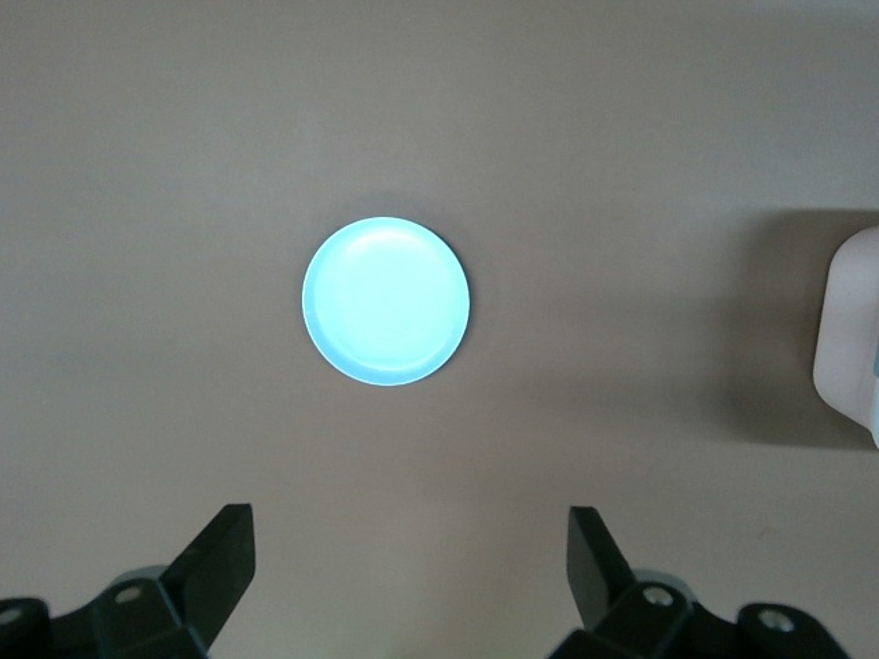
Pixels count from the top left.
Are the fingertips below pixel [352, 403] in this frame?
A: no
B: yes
B
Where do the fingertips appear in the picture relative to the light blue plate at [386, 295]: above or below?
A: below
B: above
A
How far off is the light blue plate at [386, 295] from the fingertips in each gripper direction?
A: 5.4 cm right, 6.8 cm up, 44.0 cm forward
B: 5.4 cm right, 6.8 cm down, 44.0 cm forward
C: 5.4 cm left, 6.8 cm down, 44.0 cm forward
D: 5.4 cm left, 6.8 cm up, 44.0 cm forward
D
